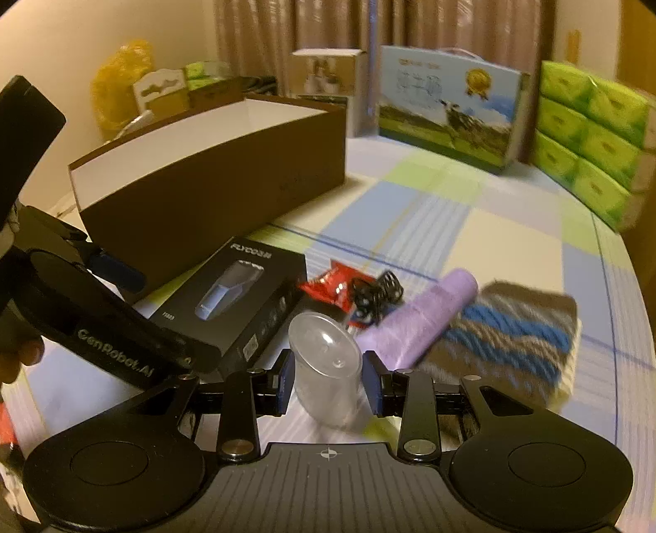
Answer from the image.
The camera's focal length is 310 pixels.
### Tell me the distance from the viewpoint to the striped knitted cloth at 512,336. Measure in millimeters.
Looks like 180 millimeters.

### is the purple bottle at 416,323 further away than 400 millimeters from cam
No

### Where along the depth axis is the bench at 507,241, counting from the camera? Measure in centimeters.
Its depth is about 34.6 centimeters.

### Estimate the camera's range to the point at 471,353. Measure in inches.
Roughly 7.1 inches from the viewpoint.

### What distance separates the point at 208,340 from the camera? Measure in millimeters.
Looks like 198 millimeters.

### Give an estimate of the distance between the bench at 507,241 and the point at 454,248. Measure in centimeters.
Close to 8.4 centimeters.

